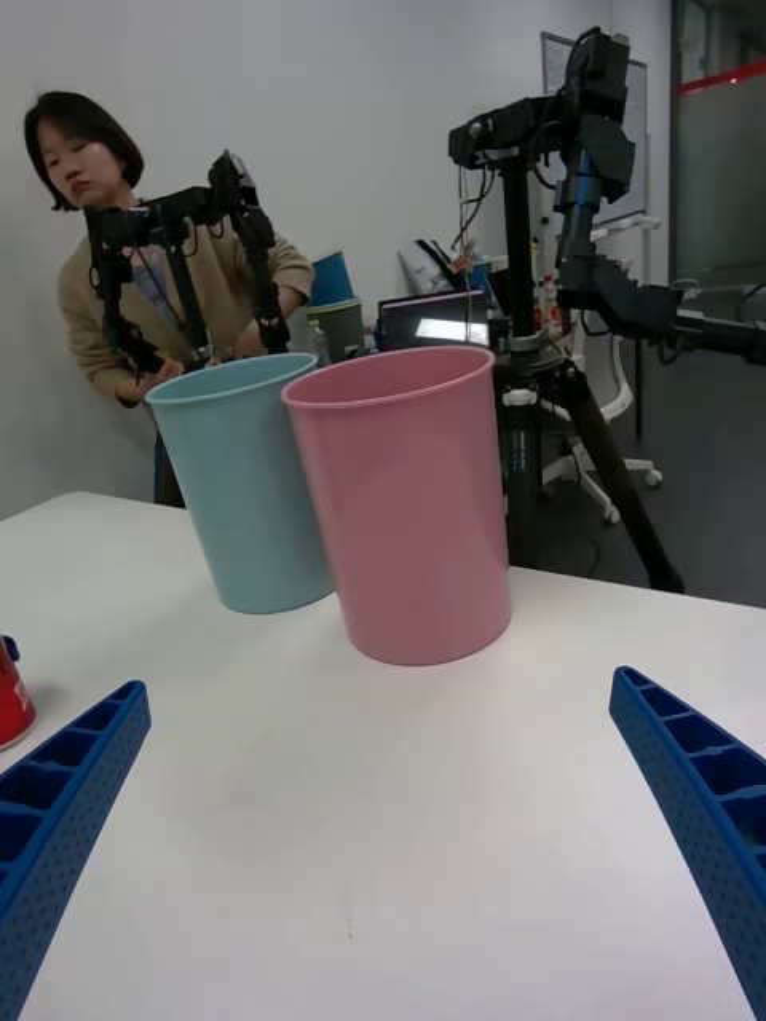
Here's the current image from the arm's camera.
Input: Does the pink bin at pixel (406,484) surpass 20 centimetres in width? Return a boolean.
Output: False
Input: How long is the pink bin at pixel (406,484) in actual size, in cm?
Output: 26.5
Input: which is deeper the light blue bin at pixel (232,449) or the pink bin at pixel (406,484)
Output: light blue bin
